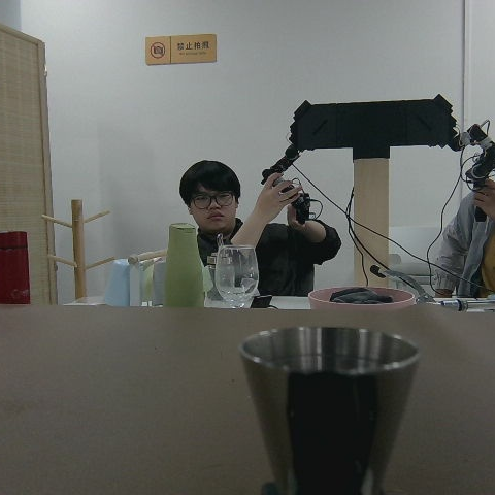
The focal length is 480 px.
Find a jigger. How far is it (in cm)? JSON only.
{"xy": [331, 386], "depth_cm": 14.8}
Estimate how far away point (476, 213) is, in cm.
150.1
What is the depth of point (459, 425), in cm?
33.8
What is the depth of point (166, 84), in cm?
265.1
